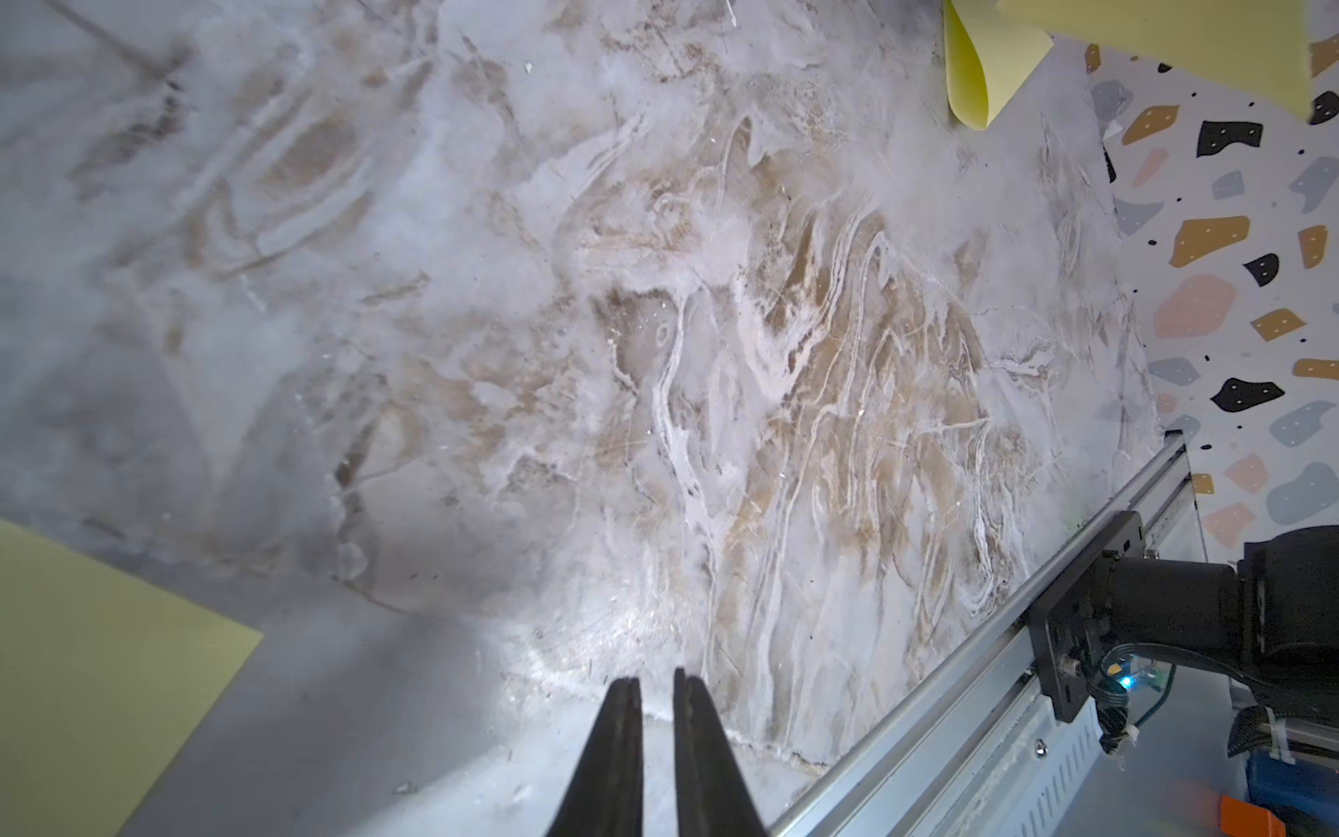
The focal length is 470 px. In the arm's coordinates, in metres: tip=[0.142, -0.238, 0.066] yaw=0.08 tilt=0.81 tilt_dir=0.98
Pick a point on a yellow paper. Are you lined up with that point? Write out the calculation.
Yellow paper: at (118, 660)
Going straight down, the gripper lands at: (562, 630)
Gap right in the picture ~ -0.094 m
Gap up in the picture ~ 0.008 m (measured in the arm's xy plane; from this camera angle, the point appears below the landing spot)
Picture right, in the arm's axes = (cos(yaw), sin(yaw)) = (cos(0.08), sin(0.08)) = (0.997, 0.080)
Picture up, in the arm's axes = (-sin(yaw), cos(yaw)) = (-0.080, 0.997)
Move = gap right * picture right + gap up * picture up = -0.094 * (0.997, 0.080) + 0.008 * (-0.080, 0.997) = (-0.094, 0.000) m
Goal = tip + move = (0.142, -0.238) + (-0.094, 0.000) = (0.048, -0.238) m
Distance to move = sqrt((-0.094)**2 + 0.000**2) = 0.094 m
Lined up (within 0.02 m)? 0.094 >= 0.02, so no
